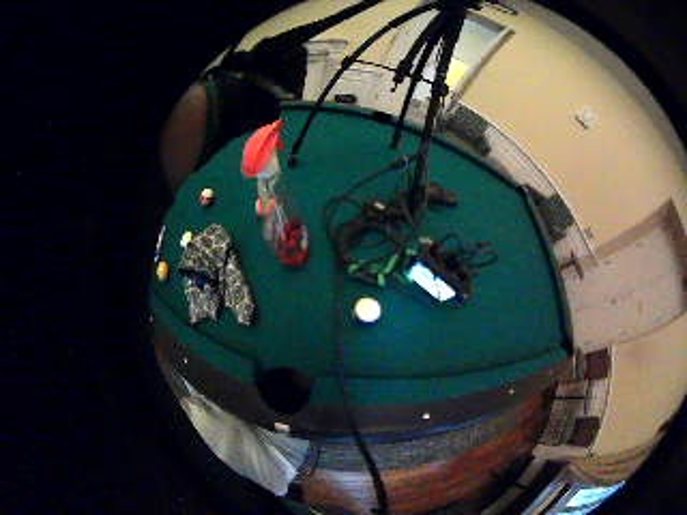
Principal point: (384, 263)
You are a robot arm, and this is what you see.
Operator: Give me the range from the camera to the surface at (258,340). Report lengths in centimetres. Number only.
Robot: 26.8
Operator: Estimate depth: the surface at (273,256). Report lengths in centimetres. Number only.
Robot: 34.1
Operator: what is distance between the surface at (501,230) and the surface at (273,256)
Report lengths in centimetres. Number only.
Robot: 79.0
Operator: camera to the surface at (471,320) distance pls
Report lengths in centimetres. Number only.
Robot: 39.5
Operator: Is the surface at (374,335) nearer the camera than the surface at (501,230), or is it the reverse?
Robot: surface at (374,335)
